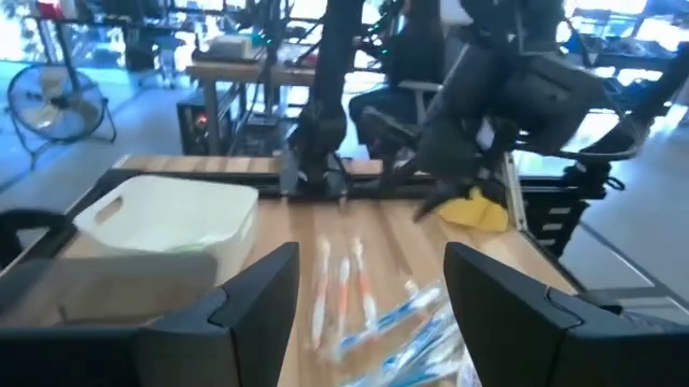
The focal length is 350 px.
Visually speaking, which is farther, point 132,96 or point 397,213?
point 132,96

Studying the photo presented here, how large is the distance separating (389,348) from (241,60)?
1.834m

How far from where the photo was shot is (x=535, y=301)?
68 millimetres

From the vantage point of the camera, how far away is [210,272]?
366 millimetres

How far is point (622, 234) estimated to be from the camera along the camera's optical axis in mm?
2296

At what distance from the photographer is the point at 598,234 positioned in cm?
226.5

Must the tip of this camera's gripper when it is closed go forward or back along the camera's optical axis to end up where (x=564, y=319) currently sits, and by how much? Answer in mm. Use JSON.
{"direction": "back", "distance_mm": 48}

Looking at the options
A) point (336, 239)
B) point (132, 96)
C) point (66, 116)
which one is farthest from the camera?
point (132, 96)

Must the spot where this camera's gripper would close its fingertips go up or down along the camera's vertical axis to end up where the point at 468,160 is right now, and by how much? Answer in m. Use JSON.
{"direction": "up", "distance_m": 0.053}

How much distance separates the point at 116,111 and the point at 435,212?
3830mm

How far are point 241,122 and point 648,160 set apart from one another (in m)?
4.108

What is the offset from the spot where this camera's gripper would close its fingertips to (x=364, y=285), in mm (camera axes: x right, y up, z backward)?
(14, -101, -361)

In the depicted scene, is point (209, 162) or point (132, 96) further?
point (132, 96)

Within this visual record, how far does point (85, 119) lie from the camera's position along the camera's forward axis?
8.993 feet

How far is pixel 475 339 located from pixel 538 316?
0.027m

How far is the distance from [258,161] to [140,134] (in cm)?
275.8

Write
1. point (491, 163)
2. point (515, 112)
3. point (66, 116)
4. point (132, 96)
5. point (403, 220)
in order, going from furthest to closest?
1. point (132, 96)
2. point (66, 116)
3. point (403, 220)
4. point (491, 163)
5. point (515, 112)

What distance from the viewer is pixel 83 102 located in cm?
272.2

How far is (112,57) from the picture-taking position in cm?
365.0

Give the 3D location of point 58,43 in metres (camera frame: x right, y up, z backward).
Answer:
(-2.765, 1.473, -3.309)

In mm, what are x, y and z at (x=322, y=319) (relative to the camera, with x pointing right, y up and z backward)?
(-29, -145, -411)

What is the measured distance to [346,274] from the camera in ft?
1.589

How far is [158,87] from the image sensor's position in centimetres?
406.1

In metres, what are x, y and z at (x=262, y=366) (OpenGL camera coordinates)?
(-0.017, -0.035, -0.071)

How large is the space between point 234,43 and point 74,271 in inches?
70.53

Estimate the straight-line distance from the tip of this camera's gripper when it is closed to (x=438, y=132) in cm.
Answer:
26.3
